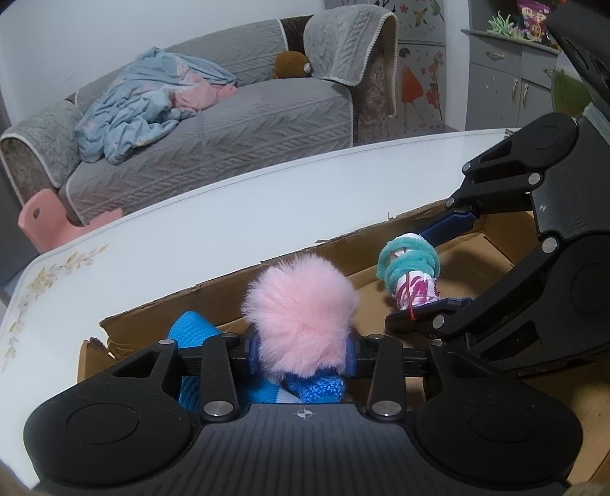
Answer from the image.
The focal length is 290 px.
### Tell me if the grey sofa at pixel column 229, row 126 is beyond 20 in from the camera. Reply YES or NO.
YES

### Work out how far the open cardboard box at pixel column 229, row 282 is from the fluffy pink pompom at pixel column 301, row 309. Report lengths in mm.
I'd say 63 mm.

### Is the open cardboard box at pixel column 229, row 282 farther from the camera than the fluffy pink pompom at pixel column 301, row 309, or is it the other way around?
The open cardboard box lies farther out.

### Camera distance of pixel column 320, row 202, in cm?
The depth is 29.3 cm.

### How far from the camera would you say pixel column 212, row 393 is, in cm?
Depth: 6.5 cm.

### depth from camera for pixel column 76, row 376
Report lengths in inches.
The camera is 6.7 in from pixel column 76, row 376.

